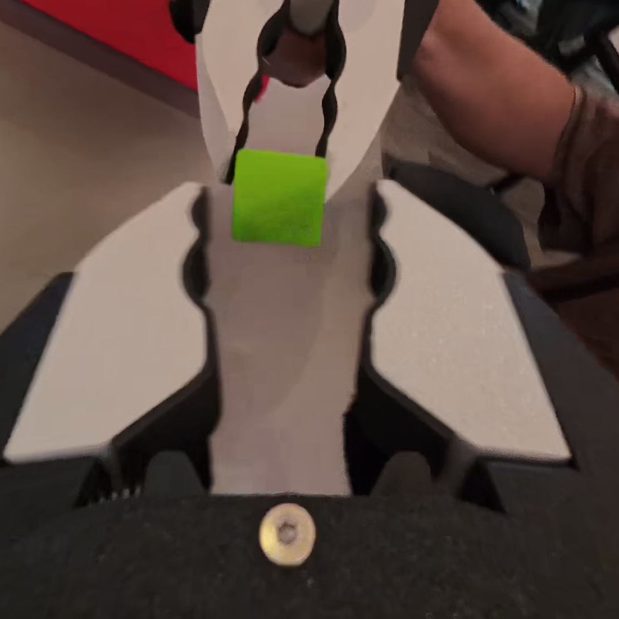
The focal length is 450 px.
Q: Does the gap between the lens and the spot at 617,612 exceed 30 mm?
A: yes
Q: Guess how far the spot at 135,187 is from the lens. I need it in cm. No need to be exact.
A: 32 cm
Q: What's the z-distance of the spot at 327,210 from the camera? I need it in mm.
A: 422 mm
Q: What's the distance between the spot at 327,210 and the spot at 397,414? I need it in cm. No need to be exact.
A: 37 cm
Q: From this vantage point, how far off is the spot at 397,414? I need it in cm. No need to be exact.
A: 7 cm
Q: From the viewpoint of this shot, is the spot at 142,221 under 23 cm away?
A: yes
